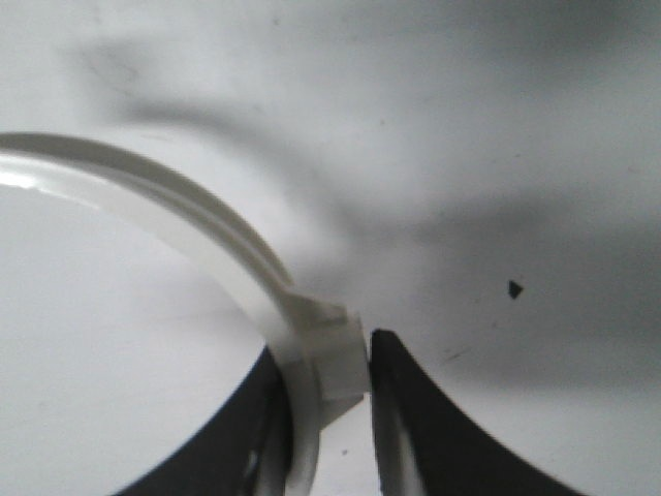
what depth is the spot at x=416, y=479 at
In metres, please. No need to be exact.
Around 0.06 metres.
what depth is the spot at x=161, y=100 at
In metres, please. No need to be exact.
Around 0.13 metres.
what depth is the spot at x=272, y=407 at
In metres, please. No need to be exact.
Around 0.08 metres.
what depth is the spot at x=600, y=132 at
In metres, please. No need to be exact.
Around 0.13 metres.
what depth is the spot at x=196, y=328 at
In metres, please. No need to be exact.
Around 0.16 metres.
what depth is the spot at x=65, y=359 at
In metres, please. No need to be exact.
Around 0.17 metres.
